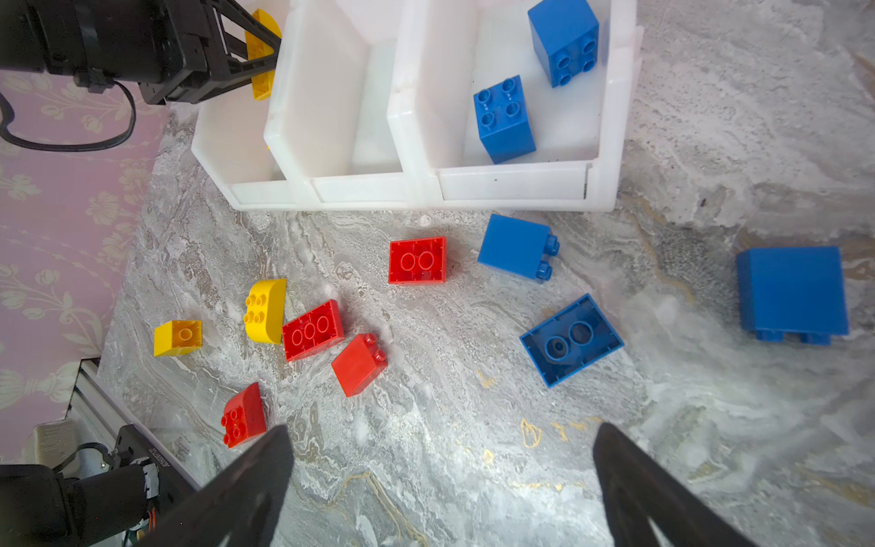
The red lego at x=417, y=257 — how wide is it in reality? Report lengths in inches. -> 1.8 inches
What's the distance to the blue lego at x=791, y=280 from the camera position? Report lengths in inches. -> 5.8 inches
Tell me which of the blue brick at x=499, y=103 and the red lego at x=417, y=257 sits nearer to the lens. -> the blue brick
